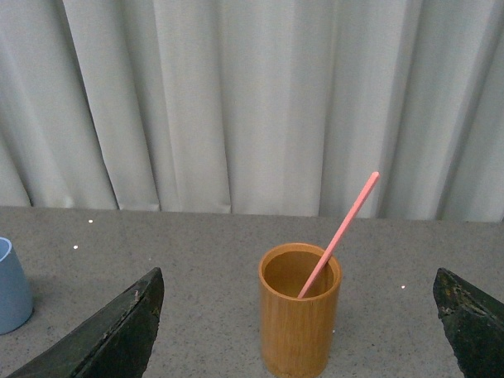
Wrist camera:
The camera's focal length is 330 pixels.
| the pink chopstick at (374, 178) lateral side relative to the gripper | right |
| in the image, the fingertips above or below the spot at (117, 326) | above |
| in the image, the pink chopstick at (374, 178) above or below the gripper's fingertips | above |
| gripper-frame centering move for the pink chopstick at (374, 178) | right 3.8 inches / down 2.6 inches |
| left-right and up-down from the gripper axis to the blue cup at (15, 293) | left 12.4 inches / down 8.9 inches |
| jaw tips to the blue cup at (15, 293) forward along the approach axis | 8.4 inches |
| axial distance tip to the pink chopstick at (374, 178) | 8.1 inches |
